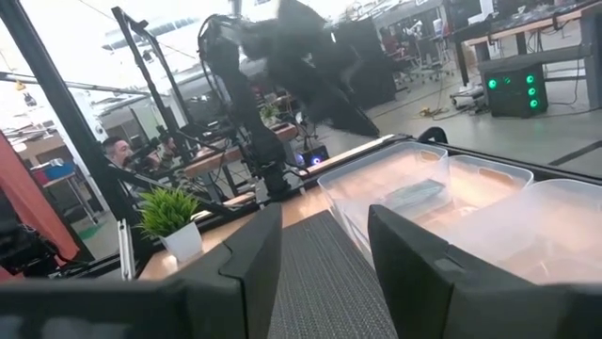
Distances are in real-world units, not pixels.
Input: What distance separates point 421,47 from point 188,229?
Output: approx. 5.20 m
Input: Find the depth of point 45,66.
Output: approx. 0.63 m
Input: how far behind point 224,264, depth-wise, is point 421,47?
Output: approx. 4.80 m
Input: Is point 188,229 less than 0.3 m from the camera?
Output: no
